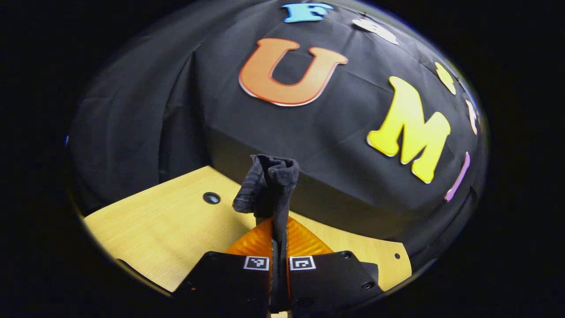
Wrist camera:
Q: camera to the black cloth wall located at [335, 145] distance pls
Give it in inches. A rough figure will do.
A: 14 in.
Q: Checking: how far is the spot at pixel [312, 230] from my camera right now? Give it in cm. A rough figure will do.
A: 41 cm.
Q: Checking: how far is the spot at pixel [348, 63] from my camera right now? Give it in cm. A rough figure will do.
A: 28 cm.
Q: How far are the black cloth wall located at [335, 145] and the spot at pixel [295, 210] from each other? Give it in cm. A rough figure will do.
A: 28 cm.
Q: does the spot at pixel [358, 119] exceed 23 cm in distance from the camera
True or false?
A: True.
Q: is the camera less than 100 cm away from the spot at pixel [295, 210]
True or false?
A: True.
